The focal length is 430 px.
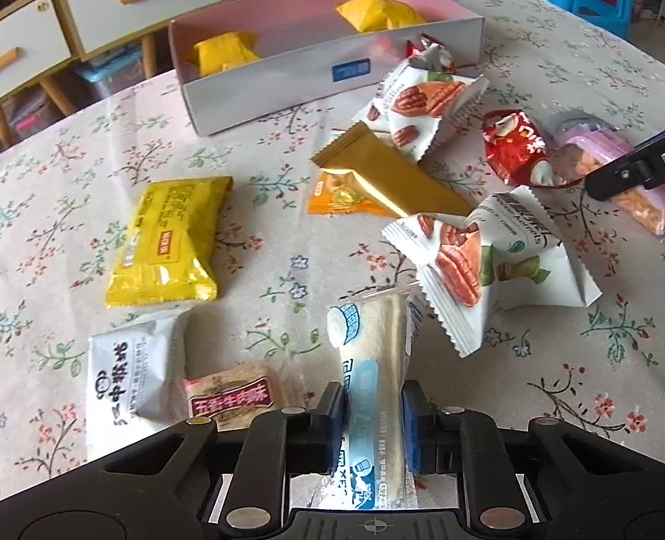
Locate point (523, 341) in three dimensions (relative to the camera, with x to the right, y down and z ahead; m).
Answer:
(0.086, 0.032, 0.181)

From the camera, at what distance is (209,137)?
1.010ft

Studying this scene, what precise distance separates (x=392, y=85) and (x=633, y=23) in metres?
1.862

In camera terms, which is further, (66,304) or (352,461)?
(66,304)

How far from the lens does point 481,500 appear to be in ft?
0.202

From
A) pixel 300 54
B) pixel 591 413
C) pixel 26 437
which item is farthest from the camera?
pixel 300 54

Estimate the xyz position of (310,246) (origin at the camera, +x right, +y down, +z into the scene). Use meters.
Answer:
(-0.012, -0.012, 0.233)

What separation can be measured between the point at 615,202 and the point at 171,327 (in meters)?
0.256

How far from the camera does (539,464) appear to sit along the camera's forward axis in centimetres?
7.8

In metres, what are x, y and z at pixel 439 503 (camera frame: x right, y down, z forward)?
(0.040, 0.090, 0.146)

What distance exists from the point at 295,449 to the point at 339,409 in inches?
1.04

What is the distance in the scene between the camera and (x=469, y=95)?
228 mm

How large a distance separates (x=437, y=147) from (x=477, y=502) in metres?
0.241

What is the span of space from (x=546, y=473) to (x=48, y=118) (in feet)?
4.158

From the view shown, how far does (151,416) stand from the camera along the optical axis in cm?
16.5

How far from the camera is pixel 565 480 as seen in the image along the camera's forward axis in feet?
0.204

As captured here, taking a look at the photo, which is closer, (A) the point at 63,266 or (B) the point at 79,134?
(A) the point at 63,266

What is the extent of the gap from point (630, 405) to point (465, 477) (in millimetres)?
138

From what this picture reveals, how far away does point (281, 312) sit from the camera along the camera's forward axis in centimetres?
21.0

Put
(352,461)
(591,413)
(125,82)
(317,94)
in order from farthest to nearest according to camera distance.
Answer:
(125,82) → (317,94) → (591,413) → (352,461)

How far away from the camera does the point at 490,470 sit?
7.0 cm

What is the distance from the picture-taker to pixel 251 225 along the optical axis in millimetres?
247

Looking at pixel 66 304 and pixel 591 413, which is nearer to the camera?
pixel 591 413
